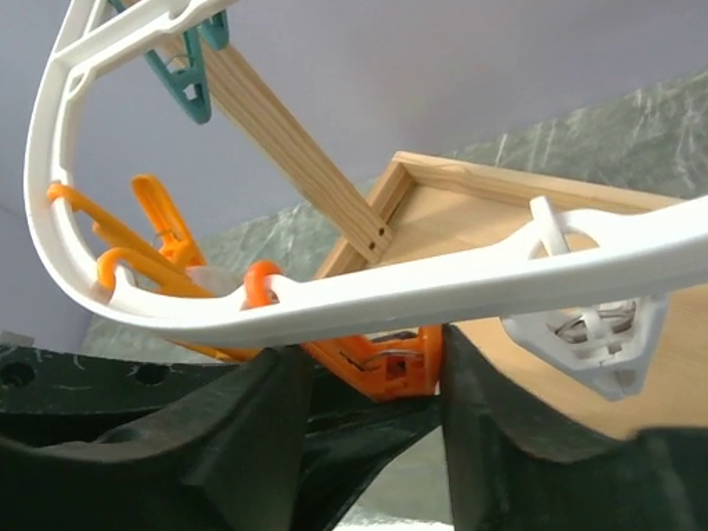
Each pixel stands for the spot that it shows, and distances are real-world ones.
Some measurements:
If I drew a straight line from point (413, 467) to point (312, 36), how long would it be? 47.4 cm
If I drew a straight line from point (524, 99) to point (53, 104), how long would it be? 55.4 cm
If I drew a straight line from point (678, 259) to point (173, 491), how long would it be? 7.6 cm
